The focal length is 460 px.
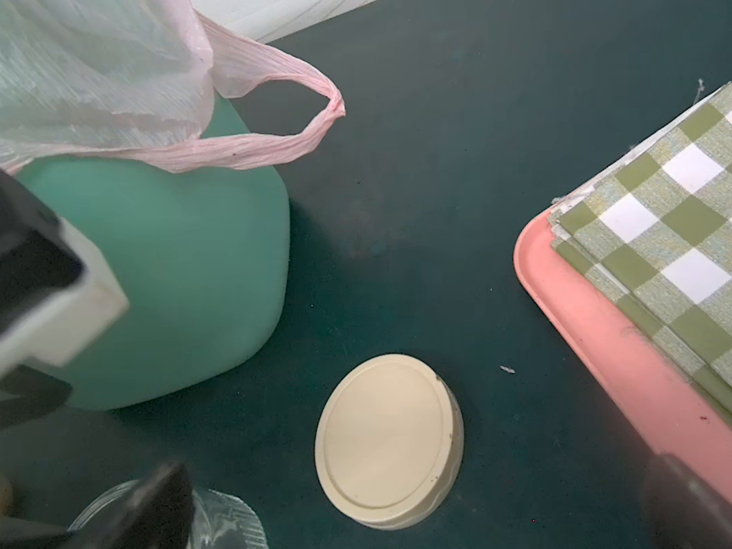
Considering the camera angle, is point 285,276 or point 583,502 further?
point 285,276

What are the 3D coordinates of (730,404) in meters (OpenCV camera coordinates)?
(0.166, 0.055, 0.200)

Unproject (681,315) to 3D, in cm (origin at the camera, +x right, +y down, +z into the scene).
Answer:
(16.4, 2.0, 22.6)

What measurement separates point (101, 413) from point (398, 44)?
1.368 feet

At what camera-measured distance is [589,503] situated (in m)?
0.21

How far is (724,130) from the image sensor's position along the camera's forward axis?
0.863 feet

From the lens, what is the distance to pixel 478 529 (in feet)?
0.76

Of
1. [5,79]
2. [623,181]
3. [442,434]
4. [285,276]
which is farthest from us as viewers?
[285,276]

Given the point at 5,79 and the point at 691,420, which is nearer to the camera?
the point at 5,79

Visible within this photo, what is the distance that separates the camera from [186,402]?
0.35 meters

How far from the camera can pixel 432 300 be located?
0.30 m

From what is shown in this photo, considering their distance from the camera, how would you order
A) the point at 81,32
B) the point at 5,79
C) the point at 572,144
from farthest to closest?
the point at 572,144
the point at 81,32
the point at 5,79

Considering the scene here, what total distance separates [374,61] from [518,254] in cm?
30.3

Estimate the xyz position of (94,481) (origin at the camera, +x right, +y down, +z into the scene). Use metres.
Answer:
(-0.180, 0.128, 0.349)

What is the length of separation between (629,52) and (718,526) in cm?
37.7

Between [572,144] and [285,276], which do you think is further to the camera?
[285,276]

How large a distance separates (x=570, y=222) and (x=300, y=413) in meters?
0.20

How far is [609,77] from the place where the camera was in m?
0.34

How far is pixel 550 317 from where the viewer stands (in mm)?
257

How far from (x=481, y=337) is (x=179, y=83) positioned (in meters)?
0.21

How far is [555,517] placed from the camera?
21.9cm

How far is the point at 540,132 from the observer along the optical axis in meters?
0.34

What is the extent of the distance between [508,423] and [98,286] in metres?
0.20
